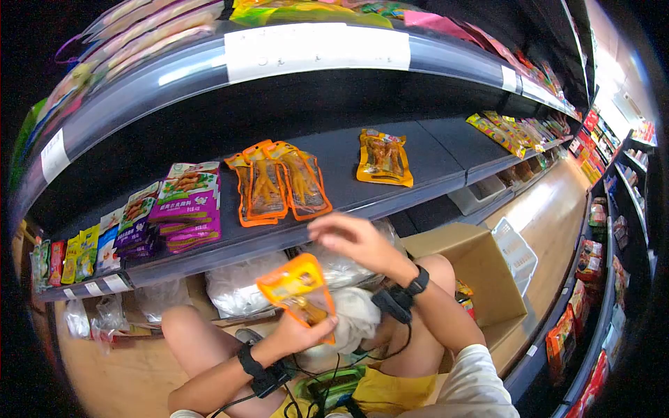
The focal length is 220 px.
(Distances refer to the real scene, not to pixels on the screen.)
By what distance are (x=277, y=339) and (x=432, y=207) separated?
76.3 cm

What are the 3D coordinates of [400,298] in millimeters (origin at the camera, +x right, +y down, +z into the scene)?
(100, 149, 298)

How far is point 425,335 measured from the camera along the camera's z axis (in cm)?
28.8

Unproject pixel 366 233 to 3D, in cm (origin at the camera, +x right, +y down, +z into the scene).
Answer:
(4.1, 4.2, 28.9)

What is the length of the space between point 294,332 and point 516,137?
1083mm

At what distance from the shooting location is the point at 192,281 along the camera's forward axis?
444 millimetres

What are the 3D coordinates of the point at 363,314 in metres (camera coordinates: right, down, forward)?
(0.039, 0.160, 0.274)

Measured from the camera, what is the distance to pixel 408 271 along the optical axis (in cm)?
28.5

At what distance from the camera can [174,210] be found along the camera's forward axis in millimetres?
266

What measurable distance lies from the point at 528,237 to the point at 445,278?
1.179 metres

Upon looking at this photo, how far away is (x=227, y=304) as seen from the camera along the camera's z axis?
48.2 cm

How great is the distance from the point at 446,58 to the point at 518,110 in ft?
4.670

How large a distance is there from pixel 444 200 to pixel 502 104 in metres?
0.825

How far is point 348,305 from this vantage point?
272mm

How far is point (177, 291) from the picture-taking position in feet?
1.653

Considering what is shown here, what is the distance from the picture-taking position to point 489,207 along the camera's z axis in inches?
36.39

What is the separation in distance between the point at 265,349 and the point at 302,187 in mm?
294

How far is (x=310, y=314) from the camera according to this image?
0.881ft
